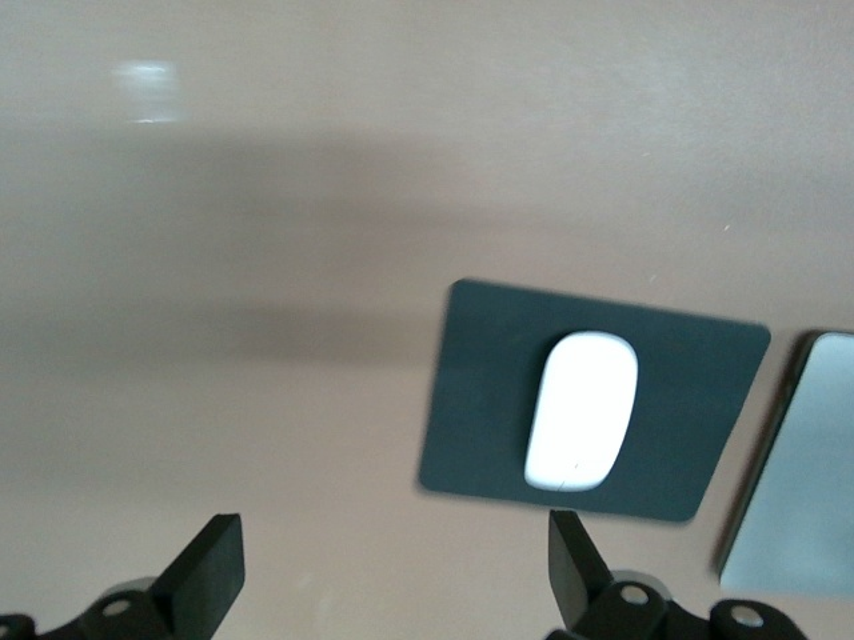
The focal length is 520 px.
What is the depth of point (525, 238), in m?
0.305
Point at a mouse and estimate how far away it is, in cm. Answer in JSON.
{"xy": [579, 408], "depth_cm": 32.3}
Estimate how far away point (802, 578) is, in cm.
39.3
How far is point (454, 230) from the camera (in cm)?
30.3
